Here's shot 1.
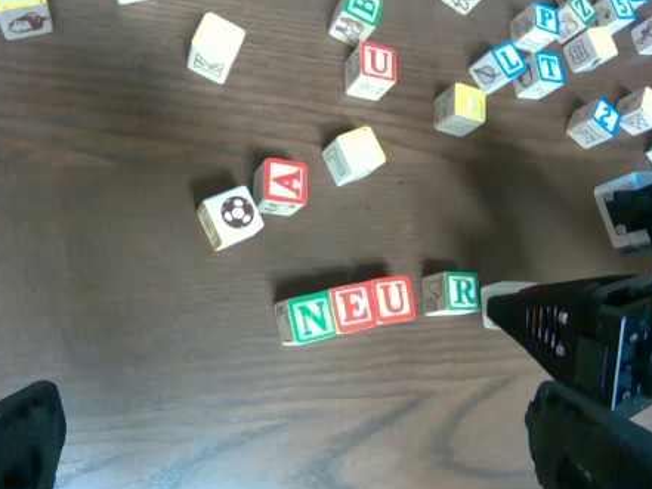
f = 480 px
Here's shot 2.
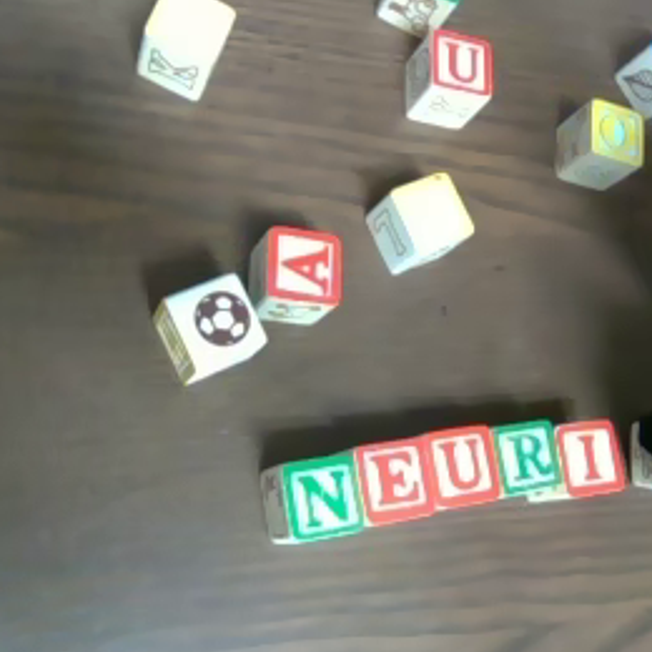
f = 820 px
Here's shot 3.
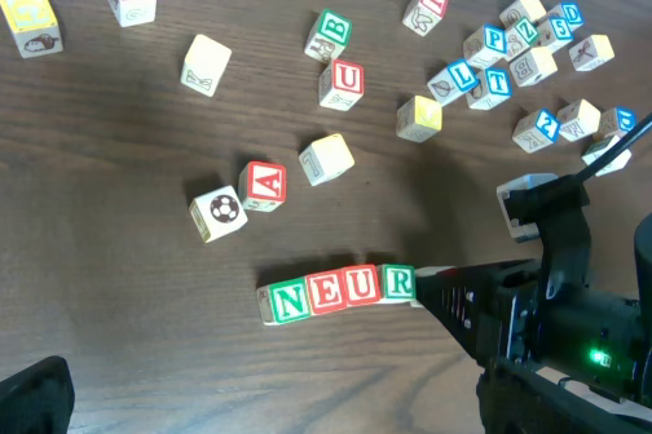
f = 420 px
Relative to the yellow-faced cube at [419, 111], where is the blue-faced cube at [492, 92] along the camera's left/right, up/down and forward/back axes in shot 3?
3.5 in to the right; 1.3 in up; 1.6 in forward.
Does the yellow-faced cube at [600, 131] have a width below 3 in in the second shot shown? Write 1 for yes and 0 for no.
1
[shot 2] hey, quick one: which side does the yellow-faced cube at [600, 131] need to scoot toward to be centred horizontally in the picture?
Left.
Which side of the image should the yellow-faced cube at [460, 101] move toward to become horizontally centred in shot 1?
Left.
